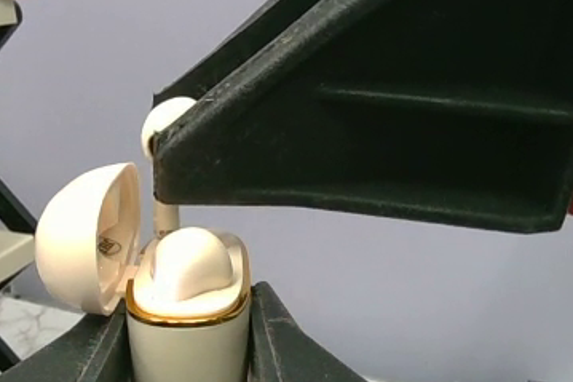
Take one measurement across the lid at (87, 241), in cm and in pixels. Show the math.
Real size ≈ 2.6 cm
Endpoints: (87, 173), (87, 312)
Size in pixels = 312 − 173 = 139 px
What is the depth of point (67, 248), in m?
0.103
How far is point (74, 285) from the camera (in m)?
0.104
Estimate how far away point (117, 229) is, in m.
0.131
